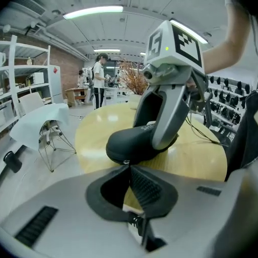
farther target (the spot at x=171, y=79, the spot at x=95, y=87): The spot at x=95, y=87.
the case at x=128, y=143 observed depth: 11.5 cm.
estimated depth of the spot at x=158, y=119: 11.0 cm.
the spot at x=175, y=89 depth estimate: 9.6 cm.
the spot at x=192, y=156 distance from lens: 15.1 cm.
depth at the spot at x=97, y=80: 138.0 cm.
